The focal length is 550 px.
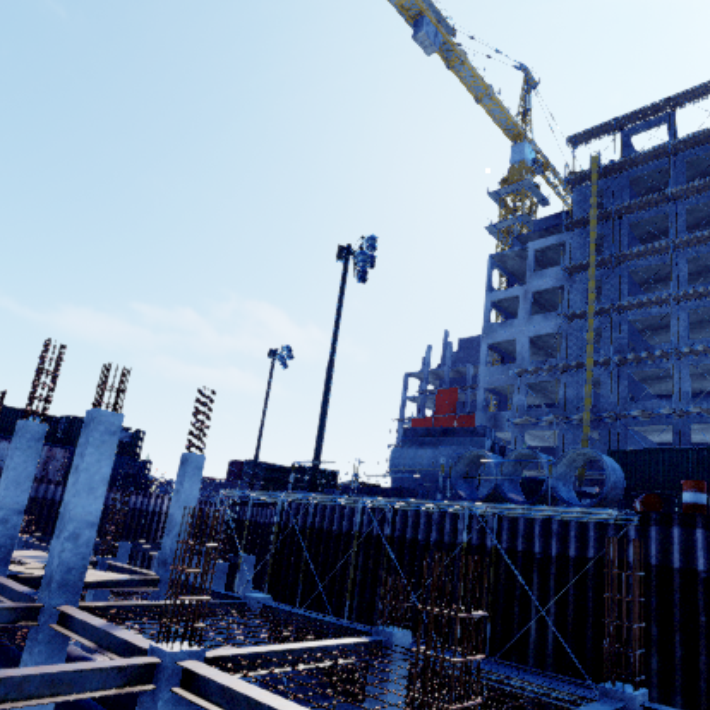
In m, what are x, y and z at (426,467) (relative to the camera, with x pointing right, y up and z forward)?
(2.94, -4.59, 21.65)

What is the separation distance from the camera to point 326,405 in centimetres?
2340

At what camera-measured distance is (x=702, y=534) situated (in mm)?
11358

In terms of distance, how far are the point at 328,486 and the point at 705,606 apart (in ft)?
89.6

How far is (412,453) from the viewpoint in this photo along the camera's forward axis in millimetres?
22412

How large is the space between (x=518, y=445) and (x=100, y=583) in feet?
105

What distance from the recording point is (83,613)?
439 inches

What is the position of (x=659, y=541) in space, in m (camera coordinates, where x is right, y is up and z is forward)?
(7.21, -4.41, 11.98)

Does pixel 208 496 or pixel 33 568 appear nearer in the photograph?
pixel 33 568

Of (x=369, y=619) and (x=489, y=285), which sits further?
(x=489, y=285)

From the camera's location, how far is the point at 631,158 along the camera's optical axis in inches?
1616

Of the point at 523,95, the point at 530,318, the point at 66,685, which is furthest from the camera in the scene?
the point at 523,95

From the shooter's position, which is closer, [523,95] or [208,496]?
[208,496]

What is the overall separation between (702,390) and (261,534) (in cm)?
3440

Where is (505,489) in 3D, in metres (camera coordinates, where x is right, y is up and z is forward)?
(4.59, -4.12, 15.98)

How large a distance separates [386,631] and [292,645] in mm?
2462

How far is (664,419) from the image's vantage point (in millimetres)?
34378

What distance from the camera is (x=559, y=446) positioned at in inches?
1537

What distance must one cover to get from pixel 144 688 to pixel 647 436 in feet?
134

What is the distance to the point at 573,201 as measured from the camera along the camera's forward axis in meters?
45.2

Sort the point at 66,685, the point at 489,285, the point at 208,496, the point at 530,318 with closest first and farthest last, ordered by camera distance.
the point at 66,685 < the point at 530,318 < the point at 489,285 < the point at 208,496

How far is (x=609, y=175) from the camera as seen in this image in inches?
1711

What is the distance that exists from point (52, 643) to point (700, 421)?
35.4m
